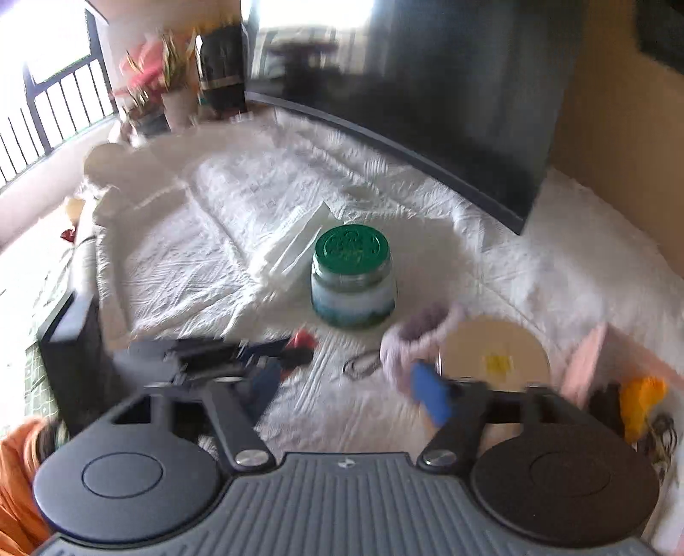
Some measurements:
Operator: Give your best guess for how wide the green-lidded jar is. (in cm)
Robot: 7.3 cm
Operator: Estimate the true distance between the fluffy lilac scrunchie at x=414, y=338 and the green-lidded jar at x=352, y=276. (in cm)
Robot: 7.1 cm
